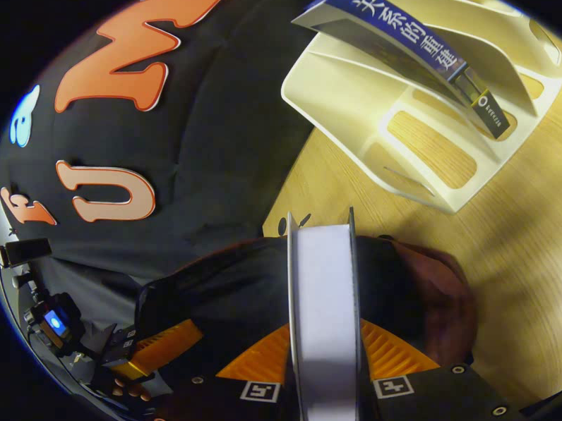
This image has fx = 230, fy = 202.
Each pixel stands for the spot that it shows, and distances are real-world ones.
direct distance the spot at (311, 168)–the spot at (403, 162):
27.4 centimetres
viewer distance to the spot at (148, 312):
12.8 centimetres
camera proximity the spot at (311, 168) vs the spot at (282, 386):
the spot at (282, 386)
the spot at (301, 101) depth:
26.8 centimetres
